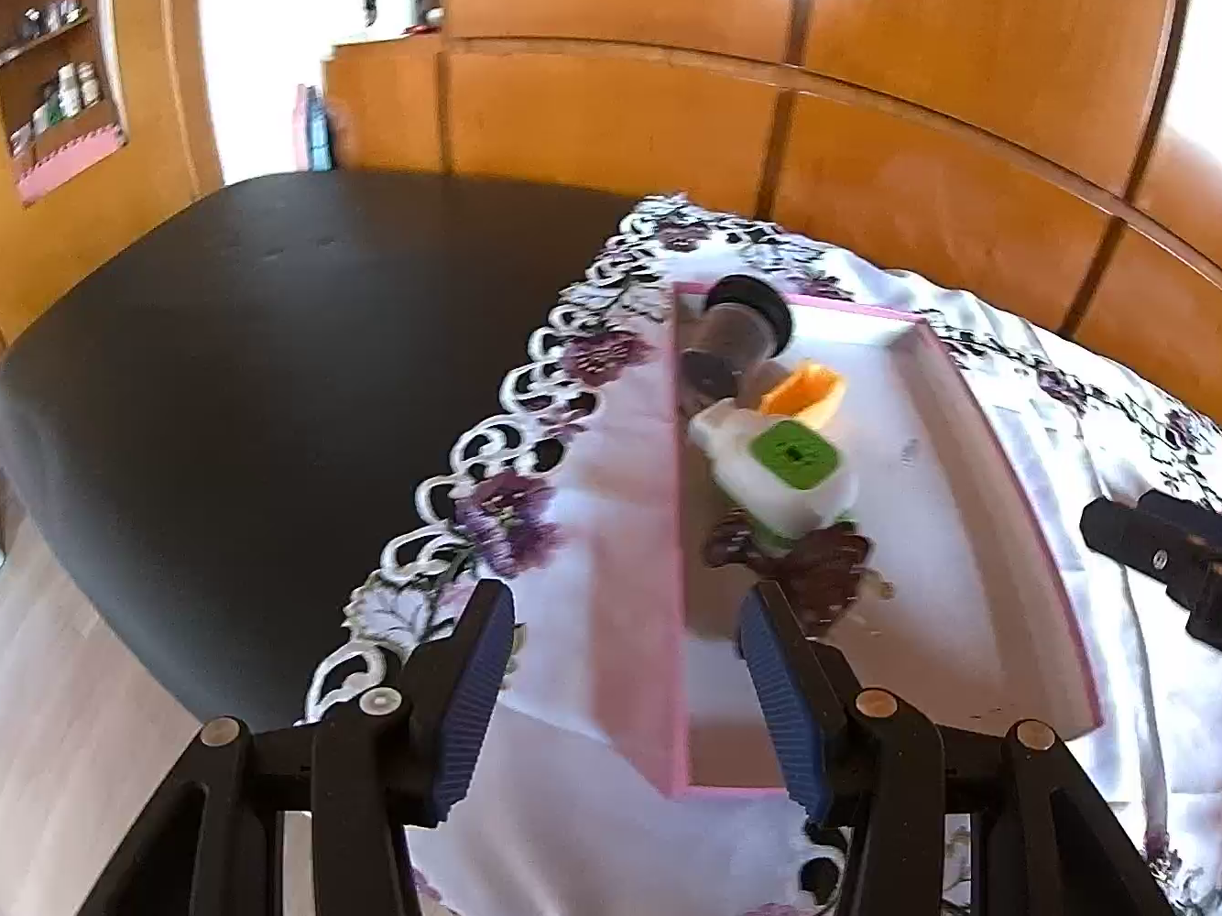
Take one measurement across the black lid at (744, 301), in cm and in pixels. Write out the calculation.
True size ≈ 5.2 cm
Opposite edges: (716, 282), (791, 333)
Apparent size = √((791 - 716)² + (333 - 282)²) = 91 px
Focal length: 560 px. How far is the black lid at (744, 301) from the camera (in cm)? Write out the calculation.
Distance = focal length × true size / apparent size = 560 × 5.2 / 91 = 32.0 cm
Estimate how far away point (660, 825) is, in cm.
16.5
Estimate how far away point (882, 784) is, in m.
0.058
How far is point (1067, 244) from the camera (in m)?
0.429
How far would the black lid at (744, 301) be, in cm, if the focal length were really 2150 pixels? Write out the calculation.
Distance = focal length × true size / apparent size = 2150 × 5.2 / 91 = 122.9 cm
